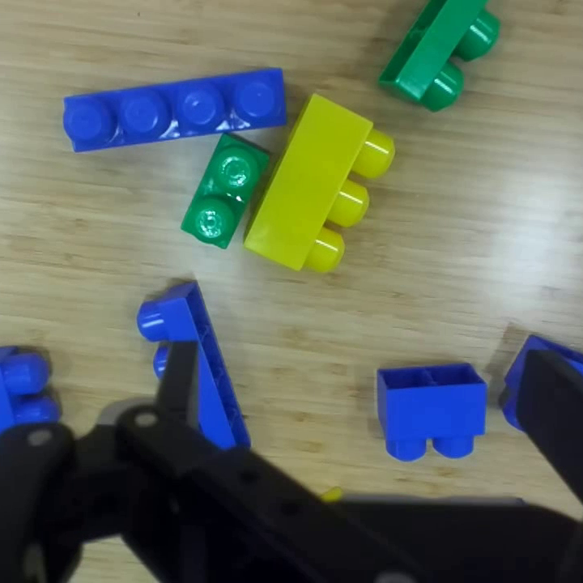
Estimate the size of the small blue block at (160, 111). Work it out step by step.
Actual size: about 12.2 cm
Edges: (64, 125), (284, 95)
Apparent size = sqrt((284 - 64)^2 + (125 - 95)^2) = 222 px
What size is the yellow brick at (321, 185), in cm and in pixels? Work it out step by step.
Actual size: about 9.4 cm
Edges: (282, 263), (357, 115)
Apparent size = sqrt((357 - 282)^2 + (263 - 115)^2) = 166 px
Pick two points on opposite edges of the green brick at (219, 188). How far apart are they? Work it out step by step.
Actual size: about 3.1 cm
Edges: (201, 180), (247, 202)
Apparent size = sqrt((247 - 201)^2 + (202 - 180)^2) = 51 px
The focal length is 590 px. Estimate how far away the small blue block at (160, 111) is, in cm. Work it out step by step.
Distance from the camera = focal length * actual size / apparent size = 590 * 12.2 / 222 = 32.4 cm
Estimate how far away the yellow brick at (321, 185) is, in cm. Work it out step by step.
Distance from the camera = focal length * actual size / apparent size = 590 * 9.4 / 166 = 33.4 cm
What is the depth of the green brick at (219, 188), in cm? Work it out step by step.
Distance from the camera = focal length * actual size / apparent size = 590 * 3.1 / 51 = 35.9 cm
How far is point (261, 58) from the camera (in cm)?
35.2
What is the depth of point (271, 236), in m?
0.351
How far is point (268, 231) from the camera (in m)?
0.351
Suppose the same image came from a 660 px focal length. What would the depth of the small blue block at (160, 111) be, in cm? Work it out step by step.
Distance from the camera = focal length * actual size / apparent size = 660 * 12.2 / 222 = 36.3 cm
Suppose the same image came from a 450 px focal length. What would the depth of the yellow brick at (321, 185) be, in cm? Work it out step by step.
Distance from the camera = focal length * actual size / apparent size = 450 * 9.4 / 166 = 25.5 cm
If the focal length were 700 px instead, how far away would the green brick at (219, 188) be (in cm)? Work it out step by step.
Distance from the camera = focal length * actual size / apparent size = 700 * 3.1 / 51 = 42.5 cm
